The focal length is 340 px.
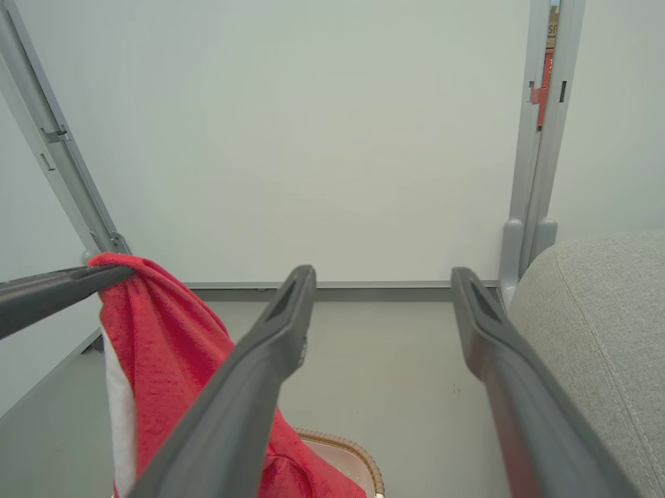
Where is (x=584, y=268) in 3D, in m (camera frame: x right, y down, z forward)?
(0.282, 0.022, 0.346)

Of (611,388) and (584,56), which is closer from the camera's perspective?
(611,388)

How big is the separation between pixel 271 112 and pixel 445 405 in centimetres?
64.6

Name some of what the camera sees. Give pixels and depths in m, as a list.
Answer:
- clothing [163, 346]: 0.160 m
- basket [343, 443]: 0.418 m

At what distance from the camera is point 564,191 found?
0.624 m

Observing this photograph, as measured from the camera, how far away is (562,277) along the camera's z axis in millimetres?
357

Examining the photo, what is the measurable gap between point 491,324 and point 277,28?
2.235 feet

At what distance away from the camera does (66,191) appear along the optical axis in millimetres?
758

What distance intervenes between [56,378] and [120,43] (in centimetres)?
75.3

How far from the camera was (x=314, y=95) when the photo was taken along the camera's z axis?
64.9 centimetres

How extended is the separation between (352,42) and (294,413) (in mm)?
681

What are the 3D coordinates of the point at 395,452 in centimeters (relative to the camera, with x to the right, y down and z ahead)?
(10.3, 33.2, 53.8)

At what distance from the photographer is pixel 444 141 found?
2.081 ft

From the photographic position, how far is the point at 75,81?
739 mm

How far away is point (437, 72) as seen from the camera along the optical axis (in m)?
0.581

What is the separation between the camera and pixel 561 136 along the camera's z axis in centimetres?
57.9

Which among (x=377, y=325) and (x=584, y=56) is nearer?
(x=584, y=56)

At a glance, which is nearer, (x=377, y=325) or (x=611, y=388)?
(x=611, y=388)
